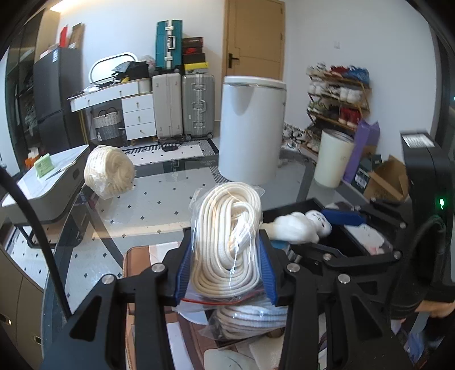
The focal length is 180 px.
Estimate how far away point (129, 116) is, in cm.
151.0
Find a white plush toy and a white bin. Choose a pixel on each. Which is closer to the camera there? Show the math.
White plush toy: at (296, 228), depth ≈ 13.7 cm
White bin: at (253, 103), depth ≈ 28.8 cm
Comparison: 13.7 < 28.8
Answer: white plush toy
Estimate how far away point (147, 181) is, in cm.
37.6
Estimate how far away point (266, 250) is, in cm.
9.4
